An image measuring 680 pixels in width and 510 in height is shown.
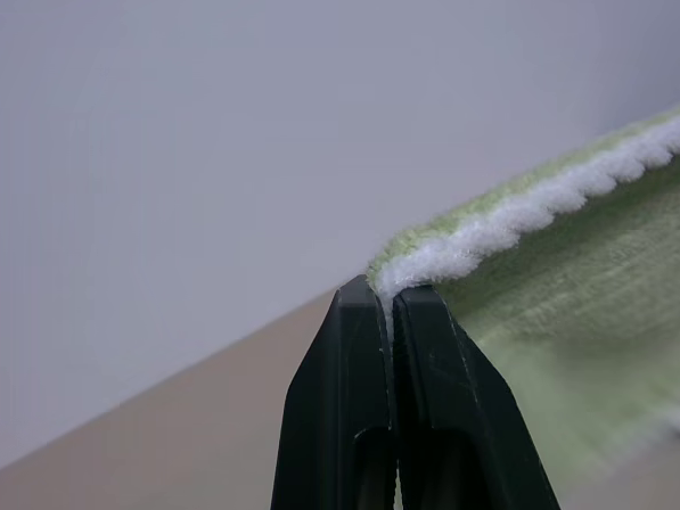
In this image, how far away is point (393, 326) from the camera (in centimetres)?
7.9

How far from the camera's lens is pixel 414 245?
90mm

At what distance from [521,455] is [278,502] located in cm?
3.2

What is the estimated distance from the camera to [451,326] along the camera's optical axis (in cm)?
7.4

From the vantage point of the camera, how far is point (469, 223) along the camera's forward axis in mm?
92

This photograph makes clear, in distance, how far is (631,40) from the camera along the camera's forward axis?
801 mm

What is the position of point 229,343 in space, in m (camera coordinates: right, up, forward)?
(-0.144, -0.115, 0.588)

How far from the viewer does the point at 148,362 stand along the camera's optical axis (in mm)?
549

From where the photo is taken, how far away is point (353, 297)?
8.1 cm

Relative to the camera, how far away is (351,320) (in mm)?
74

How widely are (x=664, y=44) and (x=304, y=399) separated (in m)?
1.063

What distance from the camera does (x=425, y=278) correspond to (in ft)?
0.290

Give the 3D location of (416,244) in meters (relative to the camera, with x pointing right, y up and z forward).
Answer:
(0.015, 0.002, 0.090)

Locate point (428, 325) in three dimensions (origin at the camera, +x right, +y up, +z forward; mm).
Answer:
(14, -11, 73)
